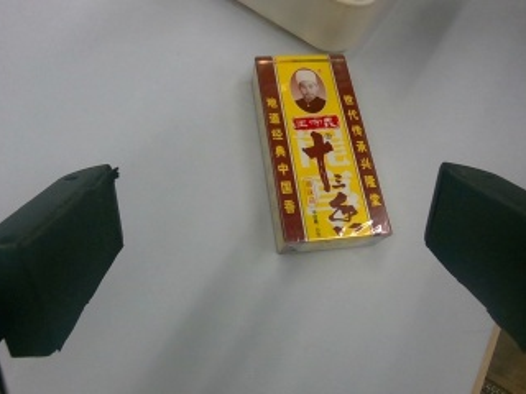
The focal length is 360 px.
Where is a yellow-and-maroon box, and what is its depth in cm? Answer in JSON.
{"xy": [324, 192], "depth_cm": 19.1}
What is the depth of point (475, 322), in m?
0.198
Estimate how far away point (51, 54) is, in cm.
23.3
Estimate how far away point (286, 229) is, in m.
0.182
